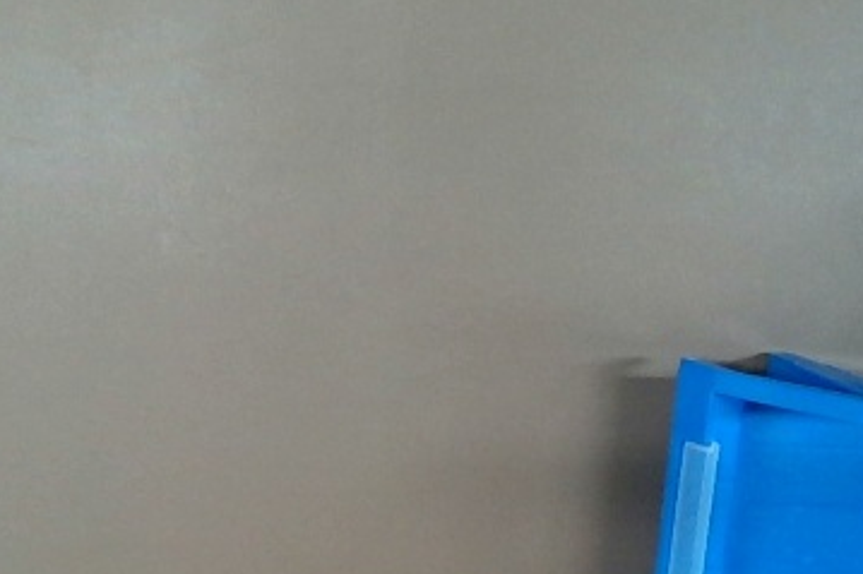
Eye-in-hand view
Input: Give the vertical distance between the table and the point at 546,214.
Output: 0.000m
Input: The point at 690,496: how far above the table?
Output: 0.054m
